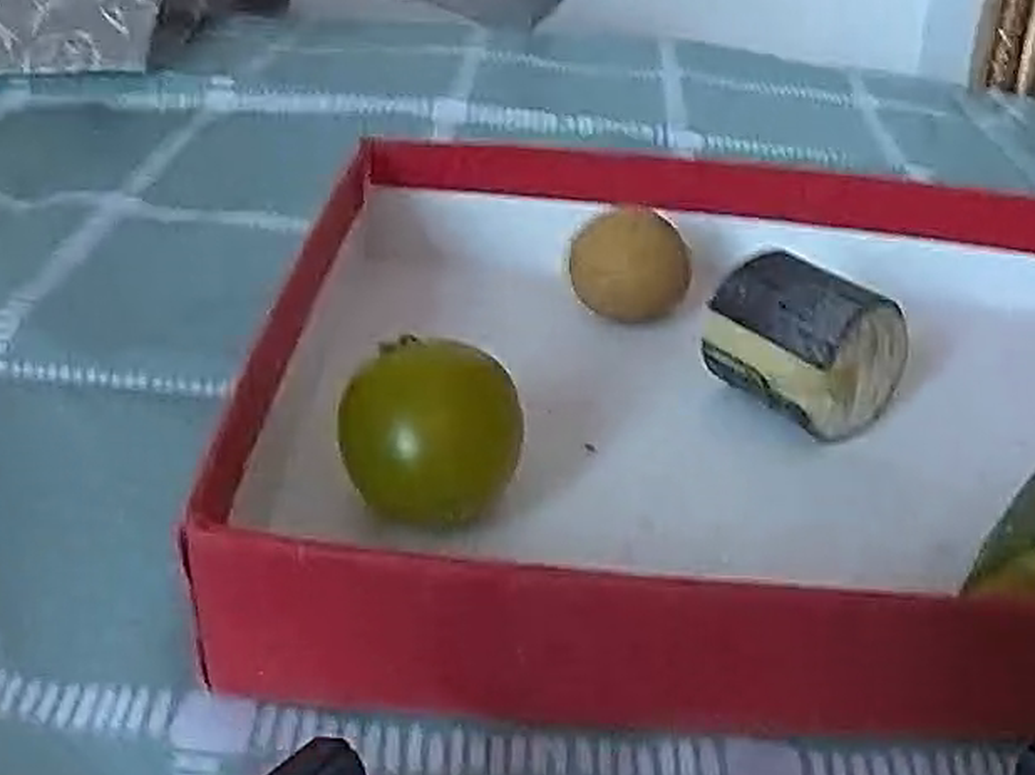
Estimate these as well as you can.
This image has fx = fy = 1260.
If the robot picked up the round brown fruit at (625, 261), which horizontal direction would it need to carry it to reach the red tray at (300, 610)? left
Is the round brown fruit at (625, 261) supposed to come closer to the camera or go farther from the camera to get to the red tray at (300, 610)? closer
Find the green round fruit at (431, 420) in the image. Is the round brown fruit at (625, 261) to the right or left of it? right
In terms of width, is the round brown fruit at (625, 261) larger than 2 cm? yes
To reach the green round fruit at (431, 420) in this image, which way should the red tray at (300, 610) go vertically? up
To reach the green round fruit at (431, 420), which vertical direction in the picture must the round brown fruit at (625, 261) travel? down
